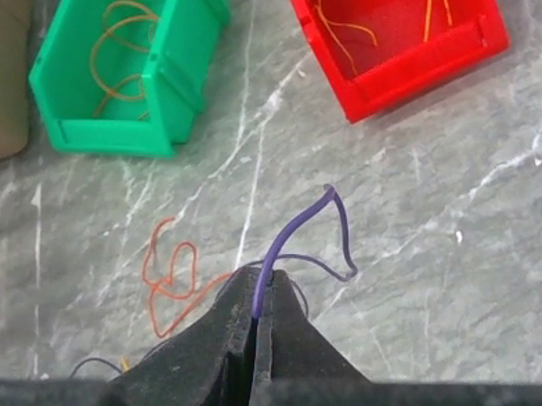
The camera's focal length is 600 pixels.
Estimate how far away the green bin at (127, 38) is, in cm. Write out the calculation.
Physical size ≈ 13.2 cm
Opposite edges: (54, 18), (209, 62)
Size in pixels = sqrt((209 - 54)^2 + (62 - 18)^2) = 161 px
Distance = focal length * physical size / size in pixels = 600 * 13.2 / 161 = 49.2 cm
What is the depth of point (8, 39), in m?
0.573
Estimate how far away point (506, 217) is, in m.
0.389
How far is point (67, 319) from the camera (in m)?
0.479
